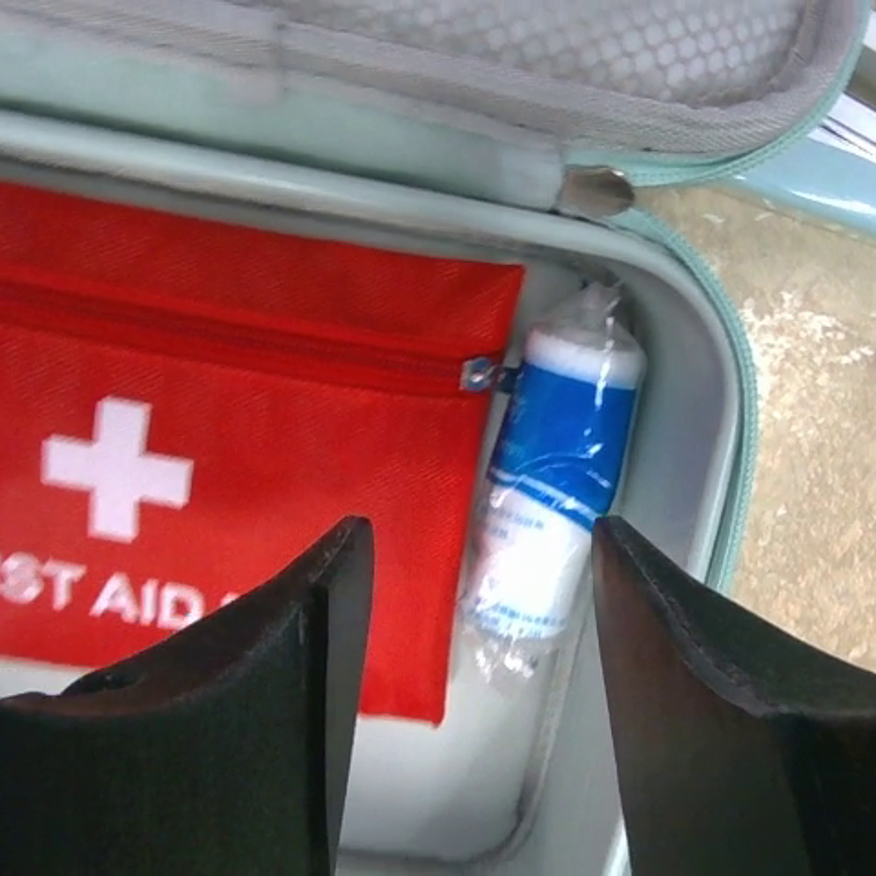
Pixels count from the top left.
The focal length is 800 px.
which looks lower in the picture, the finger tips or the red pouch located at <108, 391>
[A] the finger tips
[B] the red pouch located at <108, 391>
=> A
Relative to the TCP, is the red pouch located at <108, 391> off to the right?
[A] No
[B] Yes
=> A
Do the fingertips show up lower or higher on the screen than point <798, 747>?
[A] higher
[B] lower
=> A
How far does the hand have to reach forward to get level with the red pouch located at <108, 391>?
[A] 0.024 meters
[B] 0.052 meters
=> B
